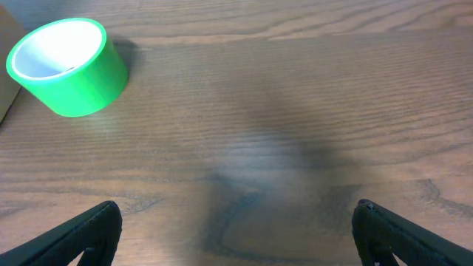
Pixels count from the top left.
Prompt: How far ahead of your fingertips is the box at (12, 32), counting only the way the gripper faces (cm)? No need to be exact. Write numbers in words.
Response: Twenty-one centimetres.

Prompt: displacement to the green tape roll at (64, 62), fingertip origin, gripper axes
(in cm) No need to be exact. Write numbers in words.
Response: Left nineteen centimetres; up three centimetres; forward twenty centimetres.

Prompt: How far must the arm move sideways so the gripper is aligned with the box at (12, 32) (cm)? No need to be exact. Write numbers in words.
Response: Left twenty-four centimetres.

